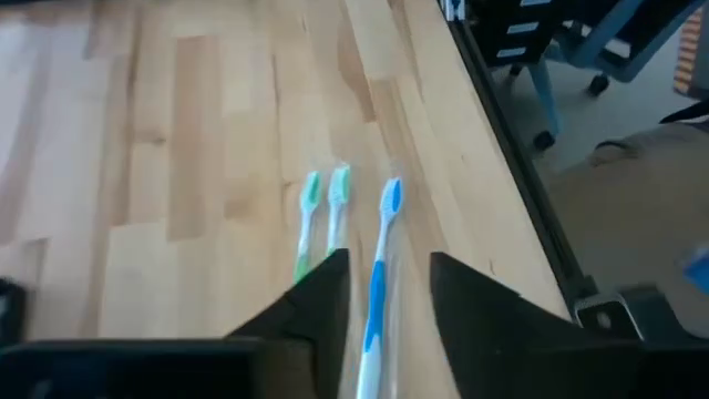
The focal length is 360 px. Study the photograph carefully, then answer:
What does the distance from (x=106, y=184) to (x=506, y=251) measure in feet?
1.039

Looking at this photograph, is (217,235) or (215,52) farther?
(215,52)

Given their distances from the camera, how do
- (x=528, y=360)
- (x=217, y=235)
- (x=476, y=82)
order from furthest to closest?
(x=476, y=82), (x=217, y=235), (x=528, y=360)

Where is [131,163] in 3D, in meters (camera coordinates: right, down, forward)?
(-0.187, -0.033, 0.294)

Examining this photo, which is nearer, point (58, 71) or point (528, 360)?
point (528, 360)

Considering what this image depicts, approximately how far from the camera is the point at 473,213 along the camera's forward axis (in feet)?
0.912

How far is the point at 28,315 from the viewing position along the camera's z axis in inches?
9.55

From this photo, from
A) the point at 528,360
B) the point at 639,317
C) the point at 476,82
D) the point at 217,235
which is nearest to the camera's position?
the point at 528,360

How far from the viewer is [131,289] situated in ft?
0.823

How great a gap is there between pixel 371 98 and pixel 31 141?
0.294 m

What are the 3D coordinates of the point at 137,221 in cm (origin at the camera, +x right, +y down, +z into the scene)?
(-16.8, 1.4, 27.2)

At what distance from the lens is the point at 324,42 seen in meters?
0.355

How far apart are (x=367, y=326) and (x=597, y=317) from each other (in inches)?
5.71

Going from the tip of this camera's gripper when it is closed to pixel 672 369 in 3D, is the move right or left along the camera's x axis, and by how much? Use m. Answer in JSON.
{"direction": "right", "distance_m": 0.021}

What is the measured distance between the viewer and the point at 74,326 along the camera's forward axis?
24.0 cm

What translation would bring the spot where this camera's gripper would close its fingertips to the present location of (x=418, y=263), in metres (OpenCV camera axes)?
(0.034, 0.025, 0.151)

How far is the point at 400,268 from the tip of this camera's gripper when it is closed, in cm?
15.3

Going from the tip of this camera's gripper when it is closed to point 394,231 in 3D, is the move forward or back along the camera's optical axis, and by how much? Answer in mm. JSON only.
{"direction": "forward", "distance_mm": 161}

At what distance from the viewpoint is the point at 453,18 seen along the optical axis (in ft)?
1.207

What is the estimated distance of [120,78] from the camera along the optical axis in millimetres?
333

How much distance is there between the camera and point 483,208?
0.279 metres

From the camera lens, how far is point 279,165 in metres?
0.294

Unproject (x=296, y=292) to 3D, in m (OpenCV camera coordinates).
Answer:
(-0.013, 0.019, 0.075)

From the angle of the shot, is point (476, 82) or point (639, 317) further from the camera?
point (476, 82)

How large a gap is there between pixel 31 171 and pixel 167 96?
0.401 feet

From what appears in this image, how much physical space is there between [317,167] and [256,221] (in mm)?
64
